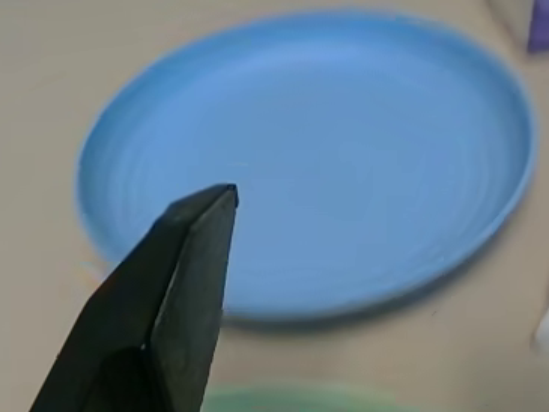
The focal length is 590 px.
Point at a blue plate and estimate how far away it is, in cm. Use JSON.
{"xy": [372, 137], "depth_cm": 26.4}
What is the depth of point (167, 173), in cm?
25.4
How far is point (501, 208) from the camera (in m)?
0.21
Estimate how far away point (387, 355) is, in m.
0.19
